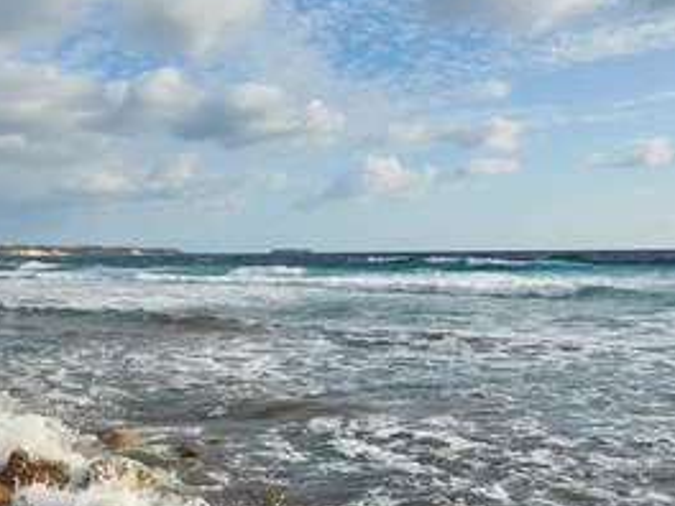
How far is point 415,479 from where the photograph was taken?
24.4 feet

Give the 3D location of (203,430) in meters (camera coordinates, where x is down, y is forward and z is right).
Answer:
(2.05, 8.98, -1.54)

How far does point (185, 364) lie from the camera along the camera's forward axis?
13.9 metres

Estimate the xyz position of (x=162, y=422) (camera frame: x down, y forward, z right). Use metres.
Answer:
(2.04, 9.27, -2.09)

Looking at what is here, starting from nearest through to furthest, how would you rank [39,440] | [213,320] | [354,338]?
[39,440]
[354,338]
[213,320]

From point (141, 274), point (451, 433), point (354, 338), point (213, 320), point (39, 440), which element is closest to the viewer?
point (39, 440)

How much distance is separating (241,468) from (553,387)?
21.0ft

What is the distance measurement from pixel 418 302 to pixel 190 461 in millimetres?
22184

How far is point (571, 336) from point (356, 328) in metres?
4.84

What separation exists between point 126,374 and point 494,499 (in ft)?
24.3

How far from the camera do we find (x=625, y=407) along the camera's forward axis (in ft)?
36.4

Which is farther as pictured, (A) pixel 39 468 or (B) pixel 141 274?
(B) pixel 141 274

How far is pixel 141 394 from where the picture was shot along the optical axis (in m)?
11.0

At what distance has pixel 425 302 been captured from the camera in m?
29.6

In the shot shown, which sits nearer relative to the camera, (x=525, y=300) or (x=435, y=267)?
(x=525, y=300)

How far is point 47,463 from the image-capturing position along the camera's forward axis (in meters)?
6.82

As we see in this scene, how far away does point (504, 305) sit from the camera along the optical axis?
29.0 m

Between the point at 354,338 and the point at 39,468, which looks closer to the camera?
the point at 39,468

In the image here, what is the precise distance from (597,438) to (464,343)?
27.2ft

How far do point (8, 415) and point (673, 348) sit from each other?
13498 mm

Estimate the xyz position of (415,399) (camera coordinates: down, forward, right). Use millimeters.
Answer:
(2025, 11154, 1021)

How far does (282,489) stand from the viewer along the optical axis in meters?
6.95

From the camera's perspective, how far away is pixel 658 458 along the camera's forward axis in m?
8.56
